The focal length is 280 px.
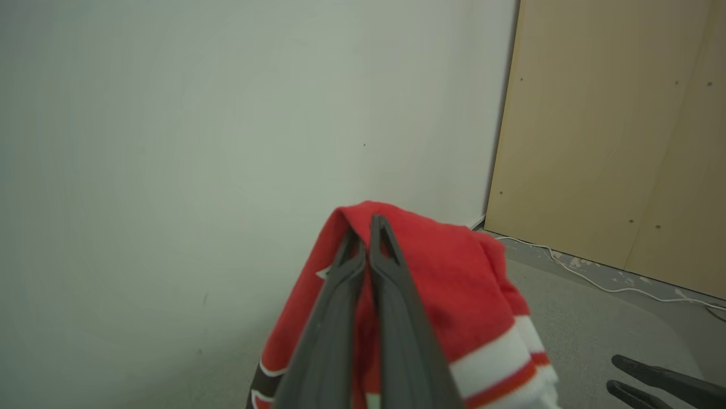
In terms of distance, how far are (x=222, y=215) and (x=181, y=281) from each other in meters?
0.108

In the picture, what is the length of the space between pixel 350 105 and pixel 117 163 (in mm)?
377

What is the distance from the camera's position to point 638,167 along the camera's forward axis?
826 millimetres

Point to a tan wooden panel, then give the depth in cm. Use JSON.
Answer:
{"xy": [612, 142], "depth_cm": 84.7}

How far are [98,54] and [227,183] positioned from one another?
20.5 cm

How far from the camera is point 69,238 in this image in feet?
0.949

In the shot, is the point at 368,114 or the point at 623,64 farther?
the point at 623,64

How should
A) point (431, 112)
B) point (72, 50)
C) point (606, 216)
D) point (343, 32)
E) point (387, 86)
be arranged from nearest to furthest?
point (72, 50)
point (343, 32)
point (387, 86)
point (431, 112)
point (606, 216)

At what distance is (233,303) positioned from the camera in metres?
0.459

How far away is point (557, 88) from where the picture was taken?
90.2 cm

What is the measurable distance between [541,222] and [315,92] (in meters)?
1.006

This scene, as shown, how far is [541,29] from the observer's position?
895 mm

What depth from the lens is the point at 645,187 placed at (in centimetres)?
83.2

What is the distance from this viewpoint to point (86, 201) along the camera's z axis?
29.5cm

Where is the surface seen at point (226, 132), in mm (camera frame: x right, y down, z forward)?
(-194, -94, 395)

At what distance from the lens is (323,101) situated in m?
0.502

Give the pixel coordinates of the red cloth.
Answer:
[448,284]

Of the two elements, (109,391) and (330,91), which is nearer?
(109,391)

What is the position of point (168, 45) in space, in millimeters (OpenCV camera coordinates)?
(-233, -184, 322)
